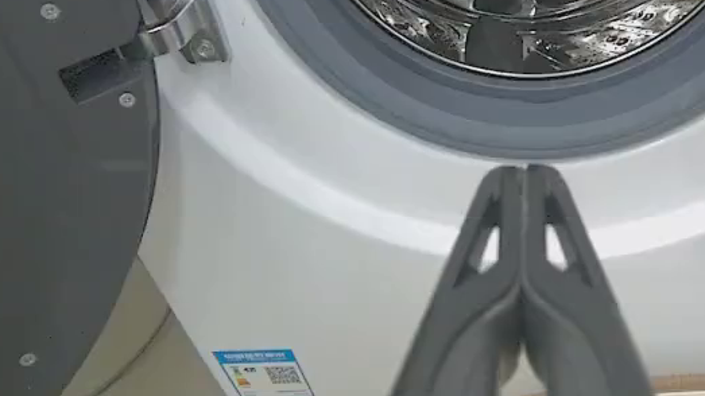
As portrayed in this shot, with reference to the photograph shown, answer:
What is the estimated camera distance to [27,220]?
1.255 feet

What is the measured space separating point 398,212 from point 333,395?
0.223 meters

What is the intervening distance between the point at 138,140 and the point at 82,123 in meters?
0.029

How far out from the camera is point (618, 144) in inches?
16.13

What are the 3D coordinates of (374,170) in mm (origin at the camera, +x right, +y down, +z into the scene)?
(14, -19, 469)

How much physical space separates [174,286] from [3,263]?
0.179m

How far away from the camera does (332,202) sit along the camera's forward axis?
1.578ft

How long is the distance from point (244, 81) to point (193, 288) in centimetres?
19.0

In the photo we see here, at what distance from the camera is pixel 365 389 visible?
0.614 meters

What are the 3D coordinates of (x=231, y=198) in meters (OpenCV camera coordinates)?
(-0.079, 0.000, 0.483)

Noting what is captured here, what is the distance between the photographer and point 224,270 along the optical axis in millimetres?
536

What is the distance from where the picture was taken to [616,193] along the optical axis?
435mm

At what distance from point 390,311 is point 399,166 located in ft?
0.435

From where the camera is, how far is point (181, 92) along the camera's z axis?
442 millimetres

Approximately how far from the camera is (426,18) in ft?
1.628

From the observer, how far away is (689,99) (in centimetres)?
37.2

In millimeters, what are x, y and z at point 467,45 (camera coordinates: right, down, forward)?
(84, -117, 497)
